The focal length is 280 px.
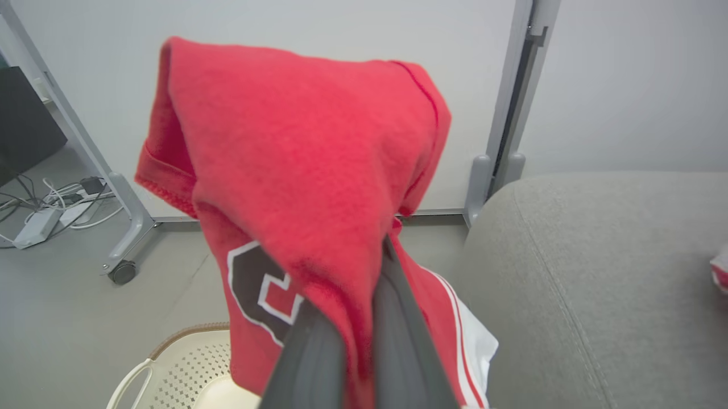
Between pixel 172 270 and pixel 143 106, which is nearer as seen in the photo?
pixel 143 106

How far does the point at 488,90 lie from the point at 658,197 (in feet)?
1.122

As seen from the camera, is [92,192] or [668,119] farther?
[92,192]

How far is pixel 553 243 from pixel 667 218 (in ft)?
0.407

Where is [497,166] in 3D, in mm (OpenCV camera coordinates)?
(331, -86, 670)

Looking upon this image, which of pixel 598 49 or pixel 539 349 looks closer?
pixel 539 349

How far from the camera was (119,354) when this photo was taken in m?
0.567

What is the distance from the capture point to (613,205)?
0.307m

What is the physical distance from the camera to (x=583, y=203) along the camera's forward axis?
1.057ft

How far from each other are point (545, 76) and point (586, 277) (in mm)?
447

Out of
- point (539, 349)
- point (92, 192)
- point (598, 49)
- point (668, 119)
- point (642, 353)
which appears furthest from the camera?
point (92, 192)

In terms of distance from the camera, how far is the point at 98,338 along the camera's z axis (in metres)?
0.598

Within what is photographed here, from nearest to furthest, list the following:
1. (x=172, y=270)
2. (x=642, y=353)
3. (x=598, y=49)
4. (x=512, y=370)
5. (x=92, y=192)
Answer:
(x=642, y=353)
(x=512, y=370)
(x=598, y=49)
(x=172, y=270)
(x=92, y=192)

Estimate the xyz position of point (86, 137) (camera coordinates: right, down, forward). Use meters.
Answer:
(-0.682, -0.161, 0.653)

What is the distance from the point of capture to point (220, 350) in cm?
46.9

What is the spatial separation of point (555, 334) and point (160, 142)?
1.018 feet

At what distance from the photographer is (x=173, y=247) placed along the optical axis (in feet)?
2.677

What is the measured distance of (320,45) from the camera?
0.514 m

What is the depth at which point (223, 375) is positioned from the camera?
502mm

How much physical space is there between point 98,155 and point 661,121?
132.4 cm

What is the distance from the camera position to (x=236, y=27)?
1.641 feet

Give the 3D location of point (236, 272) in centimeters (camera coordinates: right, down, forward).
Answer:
(-4.7, 2.7, 10.4)

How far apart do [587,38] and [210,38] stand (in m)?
0.699
